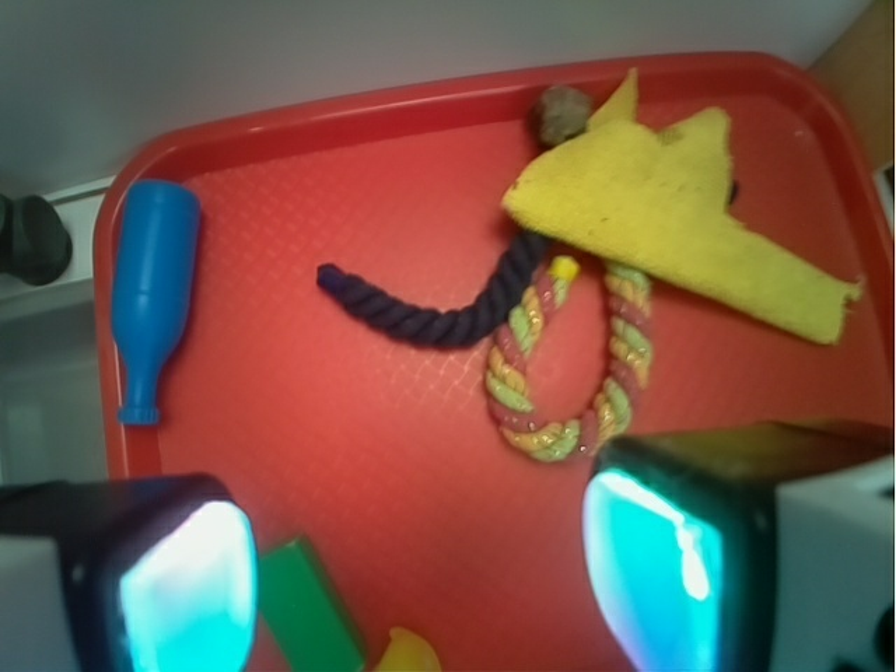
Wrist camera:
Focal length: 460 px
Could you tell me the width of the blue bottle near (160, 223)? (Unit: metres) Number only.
0.032
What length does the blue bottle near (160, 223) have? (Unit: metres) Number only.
0.112
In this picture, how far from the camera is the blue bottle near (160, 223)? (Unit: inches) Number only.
8.1
